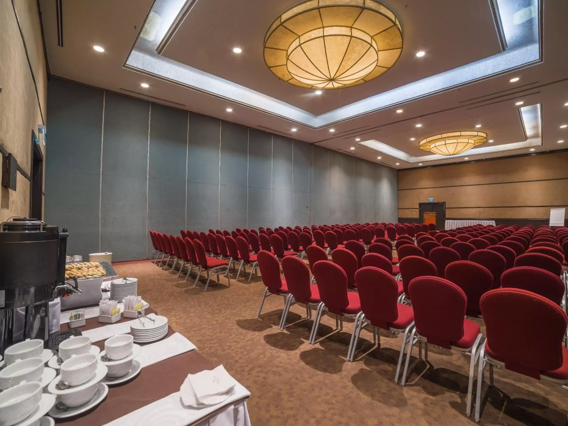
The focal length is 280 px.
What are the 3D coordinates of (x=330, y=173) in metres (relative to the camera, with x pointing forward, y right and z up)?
(14.92, 2.49, 2.13)

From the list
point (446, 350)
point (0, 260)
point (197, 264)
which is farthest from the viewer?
point (197, 264)

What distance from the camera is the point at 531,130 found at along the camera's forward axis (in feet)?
39.3

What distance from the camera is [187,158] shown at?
951cm

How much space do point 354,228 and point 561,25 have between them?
6921 mm

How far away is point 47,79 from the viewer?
7.02 m

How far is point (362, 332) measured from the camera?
347 centimetres

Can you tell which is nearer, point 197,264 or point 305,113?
point 197,264

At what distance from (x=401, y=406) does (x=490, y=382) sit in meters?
0.90

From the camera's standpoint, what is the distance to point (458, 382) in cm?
242

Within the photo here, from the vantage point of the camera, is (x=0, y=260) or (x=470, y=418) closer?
(x=0, y=260)

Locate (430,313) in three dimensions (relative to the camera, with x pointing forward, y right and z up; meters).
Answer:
(2.18, 1.16, -0.79)

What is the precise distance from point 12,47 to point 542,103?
11.6 m

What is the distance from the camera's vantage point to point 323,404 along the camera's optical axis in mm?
2145

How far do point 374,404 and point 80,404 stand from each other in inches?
78.8

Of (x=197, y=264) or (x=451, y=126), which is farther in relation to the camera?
(x=451, y=126)

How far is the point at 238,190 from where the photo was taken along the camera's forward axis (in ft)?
35.6

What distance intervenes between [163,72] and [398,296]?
749cm

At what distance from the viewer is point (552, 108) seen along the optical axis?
8.48 meters

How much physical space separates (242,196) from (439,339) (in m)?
9.35

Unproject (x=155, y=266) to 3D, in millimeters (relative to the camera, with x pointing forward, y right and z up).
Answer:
(7519, -3401, -1418)

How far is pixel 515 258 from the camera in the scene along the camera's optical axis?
3.81 meters

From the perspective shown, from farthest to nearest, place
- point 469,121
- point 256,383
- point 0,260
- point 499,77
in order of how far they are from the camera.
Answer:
point 469,121
point 499,77
point 256,383
point 0,260
